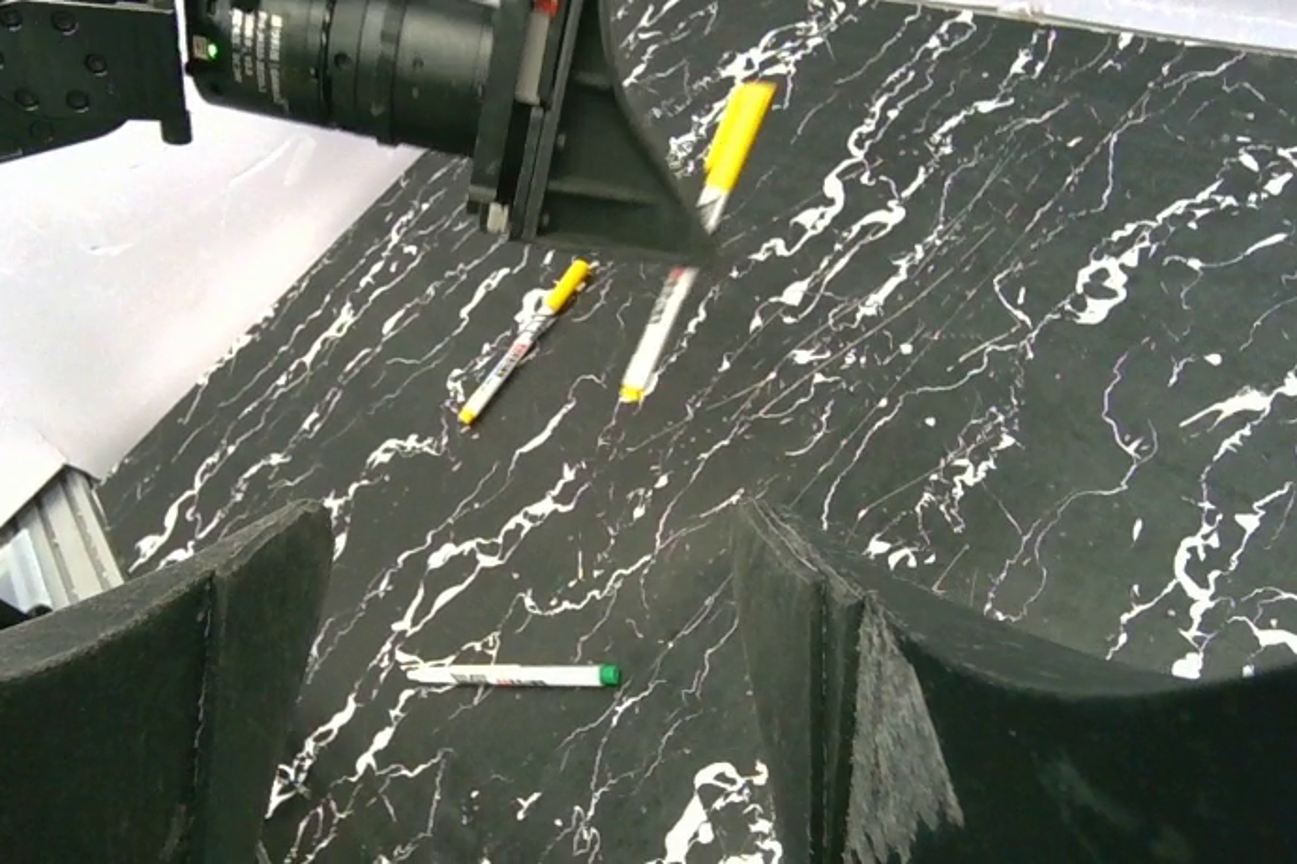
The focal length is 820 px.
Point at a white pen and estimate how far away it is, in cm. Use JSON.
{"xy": [460, 675], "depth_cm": 44.7}
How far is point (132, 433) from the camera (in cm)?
72.8
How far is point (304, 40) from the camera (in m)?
0.275
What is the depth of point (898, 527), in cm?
39.6
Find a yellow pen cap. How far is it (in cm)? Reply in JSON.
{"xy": [752, 94], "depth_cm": 30.8}
